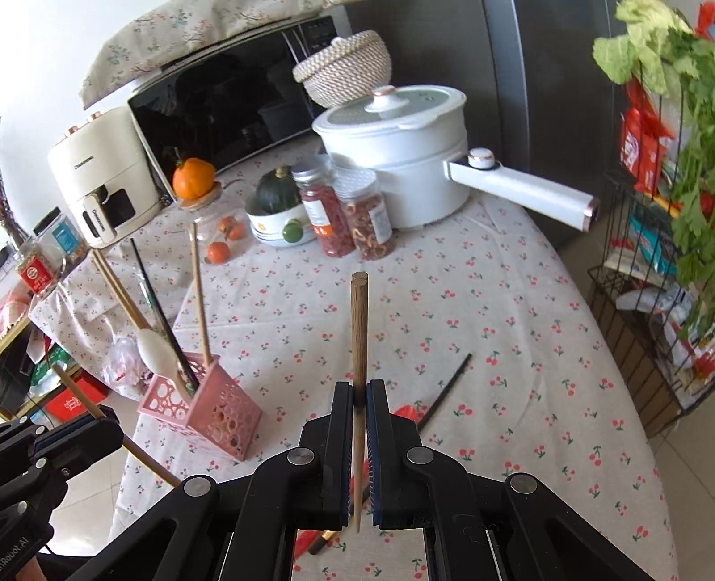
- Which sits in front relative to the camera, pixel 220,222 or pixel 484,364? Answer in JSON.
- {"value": "pixel 484,364"}
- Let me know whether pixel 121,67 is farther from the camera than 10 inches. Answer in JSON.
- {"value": true}
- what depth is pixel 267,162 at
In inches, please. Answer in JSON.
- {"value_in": 27.1}
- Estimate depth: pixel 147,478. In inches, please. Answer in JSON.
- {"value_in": 12.0}
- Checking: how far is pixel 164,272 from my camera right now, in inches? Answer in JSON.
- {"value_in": 27.2}
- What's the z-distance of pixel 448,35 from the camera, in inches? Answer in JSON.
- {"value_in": 19.8}
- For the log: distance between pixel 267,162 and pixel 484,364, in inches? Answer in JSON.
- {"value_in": 24.6}
